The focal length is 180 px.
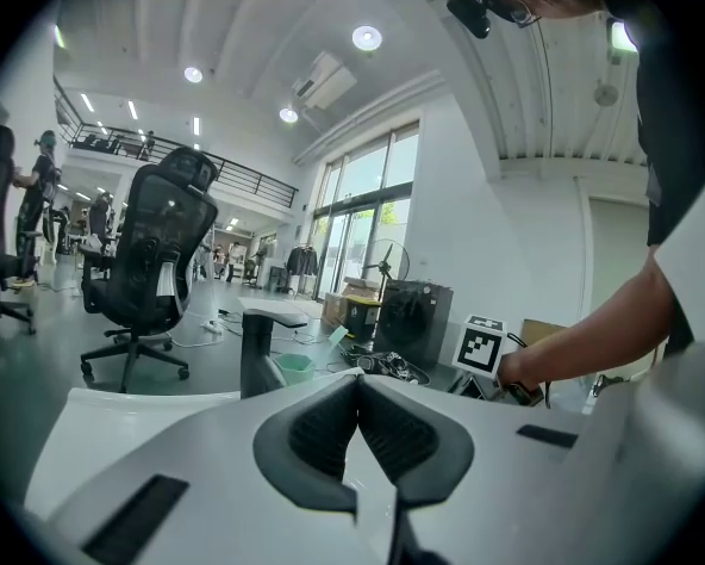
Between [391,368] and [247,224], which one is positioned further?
[247,224]

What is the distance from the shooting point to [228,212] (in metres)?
5.661

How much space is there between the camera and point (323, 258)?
16.919 ft

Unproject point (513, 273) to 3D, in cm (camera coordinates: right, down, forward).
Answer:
(189.8, -11.9, 169.4)

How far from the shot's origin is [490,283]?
1890 millimetres

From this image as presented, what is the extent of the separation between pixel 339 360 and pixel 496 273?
207.8cm

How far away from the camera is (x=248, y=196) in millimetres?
5140

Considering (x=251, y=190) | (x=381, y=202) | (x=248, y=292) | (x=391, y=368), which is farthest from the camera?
(x=251, y=190)

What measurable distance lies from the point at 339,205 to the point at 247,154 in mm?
3871

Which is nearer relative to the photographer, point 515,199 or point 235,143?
point 515,199

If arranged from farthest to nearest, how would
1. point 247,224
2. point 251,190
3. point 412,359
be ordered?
point 247,224
point 251,190
point 412,359

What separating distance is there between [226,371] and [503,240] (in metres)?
3.082

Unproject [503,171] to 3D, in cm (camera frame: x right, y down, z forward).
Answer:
(203.3, -154.2, 179.3)

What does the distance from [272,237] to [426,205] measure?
638.2cm

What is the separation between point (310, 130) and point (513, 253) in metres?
6.999

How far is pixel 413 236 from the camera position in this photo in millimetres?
2751

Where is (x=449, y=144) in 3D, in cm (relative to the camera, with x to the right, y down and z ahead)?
(161.3, -234.2, 239.8)

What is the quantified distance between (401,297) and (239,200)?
5919 mm

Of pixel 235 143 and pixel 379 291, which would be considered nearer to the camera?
pixel 379 291

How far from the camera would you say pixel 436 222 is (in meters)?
2.500

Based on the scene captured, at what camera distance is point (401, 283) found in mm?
1866

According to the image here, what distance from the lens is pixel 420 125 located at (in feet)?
9.430

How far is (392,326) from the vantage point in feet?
6.143
